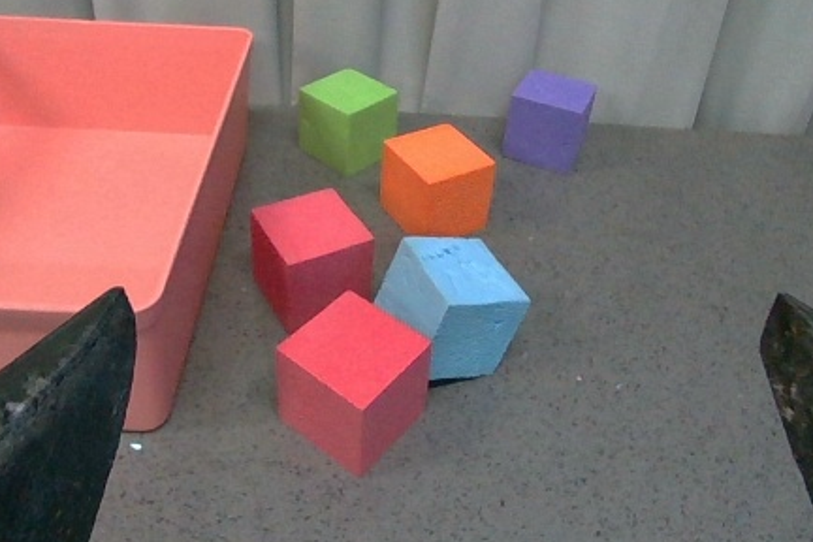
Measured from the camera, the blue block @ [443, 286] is 416 mm away.
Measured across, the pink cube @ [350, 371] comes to 82 mm.
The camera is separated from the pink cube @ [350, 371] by 378 mm.
